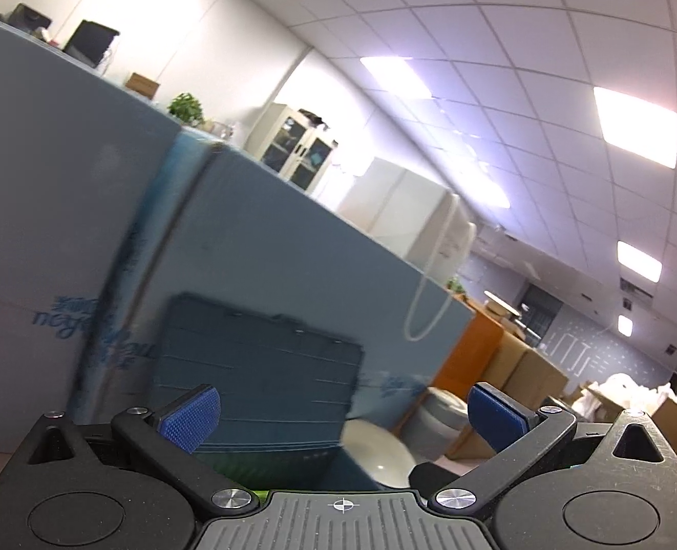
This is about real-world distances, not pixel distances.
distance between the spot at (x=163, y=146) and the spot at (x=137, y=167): 0.019 m
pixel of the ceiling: (x=498, y=43)
